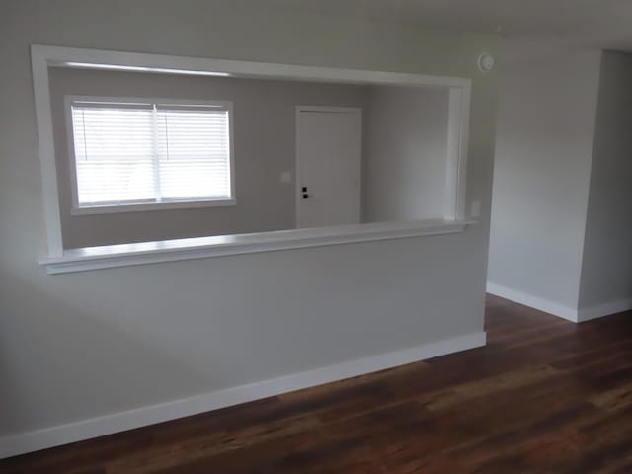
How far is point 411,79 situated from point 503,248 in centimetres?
246

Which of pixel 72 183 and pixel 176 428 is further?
pixel 72 183

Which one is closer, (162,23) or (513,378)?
(162,23)

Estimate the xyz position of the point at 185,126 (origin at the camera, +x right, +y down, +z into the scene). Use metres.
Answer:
(-1.32, -1.11, 5.12)

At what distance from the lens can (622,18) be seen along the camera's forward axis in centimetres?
300

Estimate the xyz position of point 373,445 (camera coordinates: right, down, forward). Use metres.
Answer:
(0.30, 1.10, 2.68)

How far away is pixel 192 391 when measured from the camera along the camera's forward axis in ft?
9.73

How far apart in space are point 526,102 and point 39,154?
4.06 meters

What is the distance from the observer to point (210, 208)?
5309mm

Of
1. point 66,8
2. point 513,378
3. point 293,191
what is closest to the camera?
point 66,8

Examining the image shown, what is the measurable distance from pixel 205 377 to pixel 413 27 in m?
2.53

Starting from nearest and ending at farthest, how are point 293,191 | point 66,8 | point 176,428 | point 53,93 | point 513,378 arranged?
1. point 66,8
2. point 176,428
3. point 513,378
4. point 53,93
5. point 293,191

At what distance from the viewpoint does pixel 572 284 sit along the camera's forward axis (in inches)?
176

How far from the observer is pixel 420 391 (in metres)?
3.25

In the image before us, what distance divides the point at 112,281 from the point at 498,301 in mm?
3743

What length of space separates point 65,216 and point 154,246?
7.86 feet

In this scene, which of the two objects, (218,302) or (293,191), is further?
(293,191)

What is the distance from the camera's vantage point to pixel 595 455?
2.58m

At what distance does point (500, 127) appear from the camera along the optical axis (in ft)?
16.3

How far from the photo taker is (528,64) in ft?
15.1

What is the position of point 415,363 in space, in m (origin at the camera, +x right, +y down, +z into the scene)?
(0.71, 0.91, 3.65)

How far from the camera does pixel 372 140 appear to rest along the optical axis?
19.6ft

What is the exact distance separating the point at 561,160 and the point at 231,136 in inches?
124
